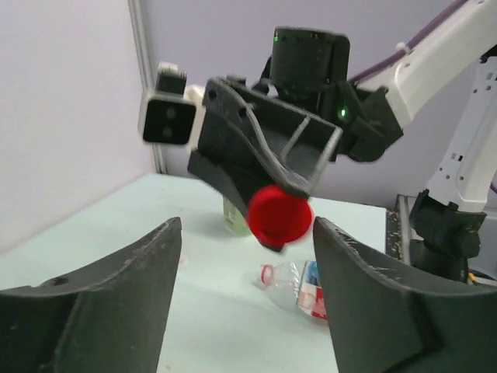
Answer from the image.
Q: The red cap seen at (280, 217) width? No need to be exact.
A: 3 centimetres
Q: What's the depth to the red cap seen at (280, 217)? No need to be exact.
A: 15 centimetres
